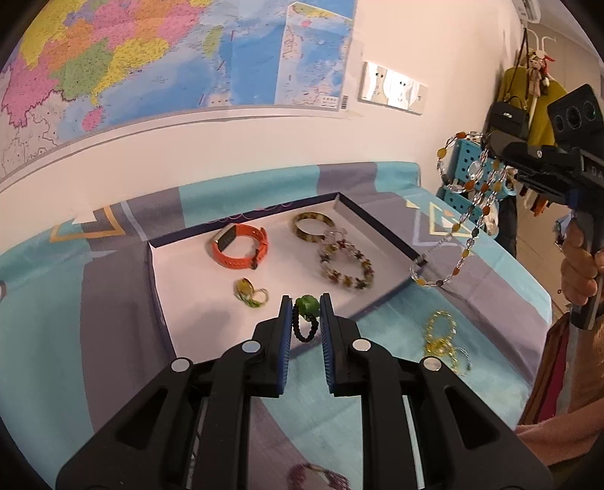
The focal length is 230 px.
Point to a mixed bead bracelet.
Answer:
(345, 265)

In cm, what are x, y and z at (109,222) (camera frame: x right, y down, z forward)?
(-28.0, -3.0, 24.6)

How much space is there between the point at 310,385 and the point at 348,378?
0.129 meters

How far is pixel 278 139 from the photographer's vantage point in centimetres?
36.0

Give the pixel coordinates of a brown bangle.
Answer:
(313, 226)

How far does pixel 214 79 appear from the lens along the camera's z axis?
243 mm

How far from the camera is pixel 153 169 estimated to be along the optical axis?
0.271 metres

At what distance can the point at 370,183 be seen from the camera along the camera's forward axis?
0.517m

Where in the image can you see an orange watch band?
(239, 248)

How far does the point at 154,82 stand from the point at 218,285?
0.902 feet

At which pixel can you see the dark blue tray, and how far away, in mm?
(188,294), 219 mm

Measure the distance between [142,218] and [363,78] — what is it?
458 mm

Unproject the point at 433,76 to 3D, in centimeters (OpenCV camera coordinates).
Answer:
(35.8, -45.9, 43.9)

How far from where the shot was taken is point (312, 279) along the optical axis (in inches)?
10.34

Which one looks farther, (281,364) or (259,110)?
(259,110)

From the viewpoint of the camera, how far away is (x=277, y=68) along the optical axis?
0.278m

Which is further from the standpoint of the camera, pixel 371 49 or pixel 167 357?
pixel 371 49

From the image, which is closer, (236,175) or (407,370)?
(407,370)

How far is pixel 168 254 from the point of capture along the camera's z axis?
24.9 cm

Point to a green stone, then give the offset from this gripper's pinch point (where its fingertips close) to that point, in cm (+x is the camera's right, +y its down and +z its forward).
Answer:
(307, 303), offset (0.2, -0.1, -0.5)

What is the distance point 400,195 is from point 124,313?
528mm

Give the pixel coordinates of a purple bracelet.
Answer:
[317, 475]

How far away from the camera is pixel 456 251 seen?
1.130ft
